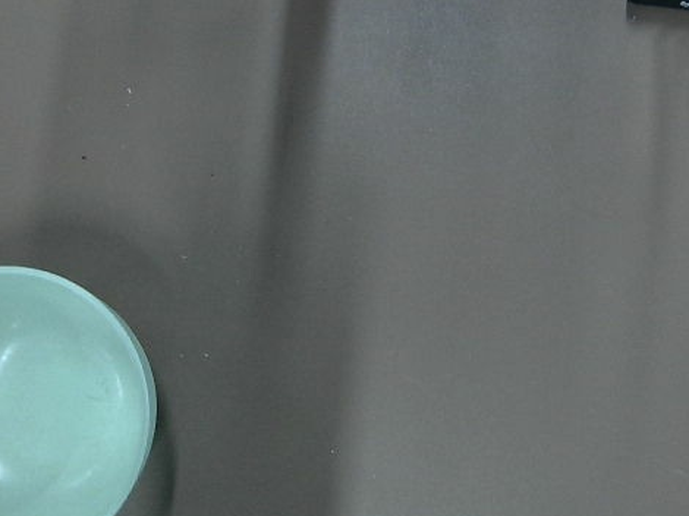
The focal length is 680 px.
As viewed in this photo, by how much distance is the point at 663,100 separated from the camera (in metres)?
0.345

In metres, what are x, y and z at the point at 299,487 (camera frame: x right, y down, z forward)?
(-0.023, 0.117, 0.349)

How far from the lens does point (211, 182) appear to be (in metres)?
0.365

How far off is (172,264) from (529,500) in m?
0.221

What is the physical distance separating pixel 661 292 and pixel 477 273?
0.095 meters

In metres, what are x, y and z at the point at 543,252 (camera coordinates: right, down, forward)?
(0.103, -0.003, 0.345)

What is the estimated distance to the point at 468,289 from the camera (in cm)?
34.8

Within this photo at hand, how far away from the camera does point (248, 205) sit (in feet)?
1.189

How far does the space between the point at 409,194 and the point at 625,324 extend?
0.130 m

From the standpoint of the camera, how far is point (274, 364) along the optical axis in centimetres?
35.5

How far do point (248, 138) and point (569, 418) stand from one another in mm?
222

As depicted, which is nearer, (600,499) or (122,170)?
(600,499)

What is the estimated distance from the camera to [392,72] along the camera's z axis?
36.0cm

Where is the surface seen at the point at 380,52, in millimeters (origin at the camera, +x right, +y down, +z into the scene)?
(19, -110, 362)

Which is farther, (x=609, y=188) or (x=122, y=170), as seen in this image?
(x=122, y=170)

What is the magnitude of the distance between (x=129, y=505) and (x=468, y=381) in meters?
0.186

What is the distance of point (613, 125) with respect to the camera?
34.7cm

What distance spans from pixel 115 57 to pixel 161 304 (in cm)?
13.6

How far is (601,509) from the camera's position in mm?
333

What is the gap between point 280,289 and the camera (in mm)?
358
